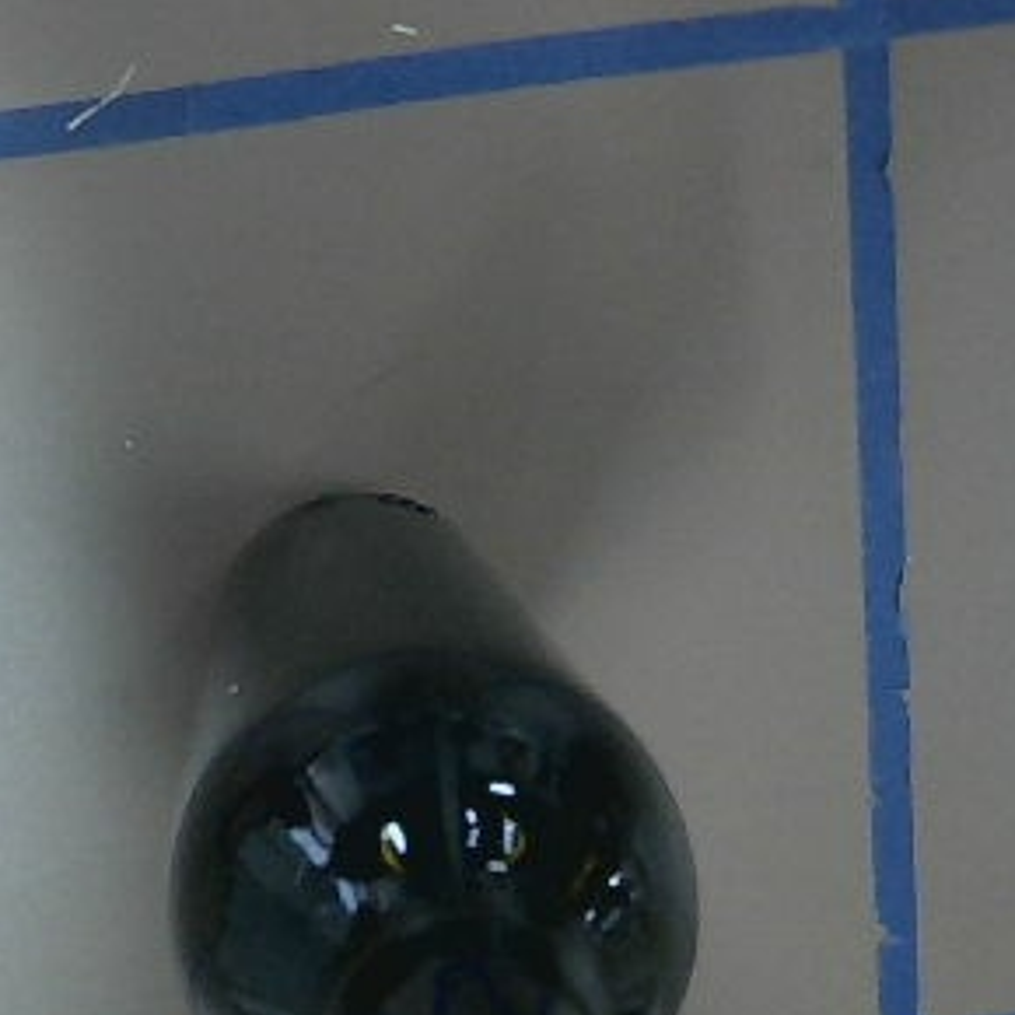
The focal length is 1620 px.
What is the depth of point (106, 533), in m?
0.361
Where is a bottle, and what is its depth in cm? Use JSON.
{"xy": [432, 873], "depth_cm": 19.8}
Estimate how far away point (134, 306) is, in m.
0.349
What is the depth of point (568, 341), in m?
0.353
